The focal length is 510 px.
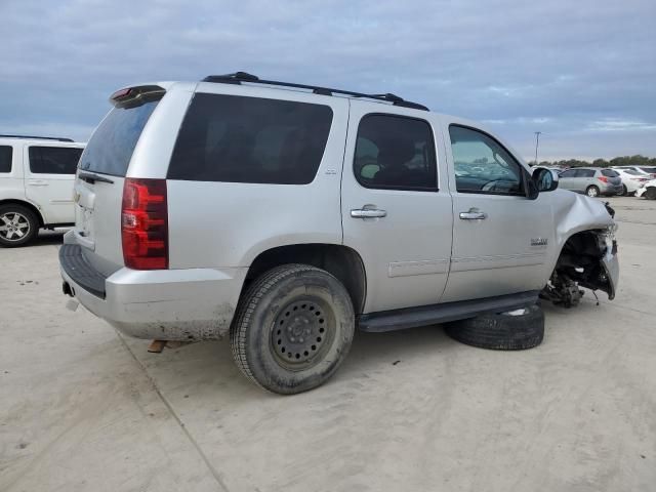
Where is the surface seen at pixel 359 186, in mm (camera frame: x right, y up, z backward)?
(209, 400, -3402)

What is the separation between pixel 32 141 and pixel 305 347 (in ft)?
26.8

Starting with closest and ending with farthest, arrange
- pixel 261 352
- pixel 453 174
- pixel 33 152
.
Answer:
pixel 261 352
pixel 453 174
pixel 33 152

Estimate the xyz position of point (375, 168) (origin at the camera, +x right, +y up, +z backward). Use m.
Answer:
(0.33, 0.54, -3.54)

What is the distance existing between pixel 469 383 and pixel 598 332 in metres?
1.98

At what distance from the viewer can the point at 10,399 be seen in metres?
3.23

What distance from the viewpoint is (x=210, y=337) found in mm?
3029

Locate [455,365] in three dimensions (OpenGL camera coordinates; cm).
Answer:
(98, -91, -390)

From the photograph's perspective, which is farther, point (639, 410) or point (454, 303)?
point (454, 303)

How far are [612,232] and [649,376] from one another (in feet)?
6.07

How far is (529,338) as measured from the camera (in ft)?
13.9

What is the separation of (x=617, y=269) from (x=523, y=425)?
3.06m

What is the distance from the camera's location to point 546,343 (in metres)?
4.47

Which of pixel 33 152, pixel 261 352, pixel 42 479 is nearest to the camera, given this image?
pixel 42 479

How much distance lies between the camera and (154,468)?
253 centimetres

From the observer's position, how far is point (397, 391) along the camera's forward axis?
3.45 metres

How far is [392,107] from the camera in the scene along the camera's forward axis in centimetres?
375

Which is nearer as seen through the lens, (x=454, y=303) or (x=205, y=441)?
(x=205, y=441)

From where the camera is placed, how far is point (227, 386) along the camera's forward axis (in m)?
3.46

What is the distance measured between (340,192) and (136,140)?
1269 mm

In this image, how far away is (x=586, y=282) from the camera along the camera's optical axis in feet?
17.9

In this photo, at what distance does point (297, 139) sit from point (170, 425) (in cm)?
188

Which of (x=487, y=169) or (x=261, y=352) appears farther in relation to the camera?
(x=487, y=169)
